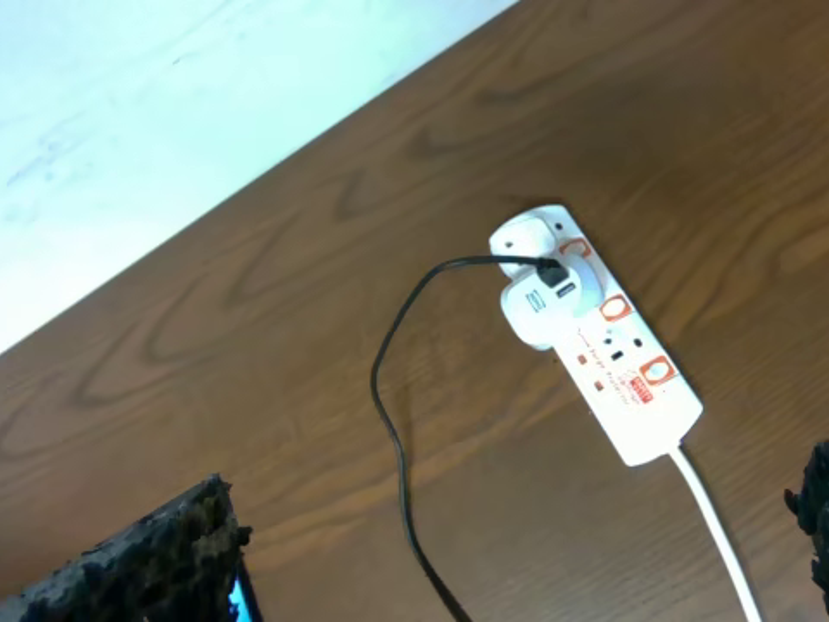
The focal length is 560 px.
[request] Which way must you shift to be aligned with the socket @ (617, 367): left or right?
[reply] right
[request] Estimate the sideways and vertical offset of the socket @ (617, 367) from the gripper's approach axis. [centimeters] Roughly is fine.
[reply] 8 right and 13 down
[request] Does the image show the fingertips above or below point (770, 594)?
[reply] above
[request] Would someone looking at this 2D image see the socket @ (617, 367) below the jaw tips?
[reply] no
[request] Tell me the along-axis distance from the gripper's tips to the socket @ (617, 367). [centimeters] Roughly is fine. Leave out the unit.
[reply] 27
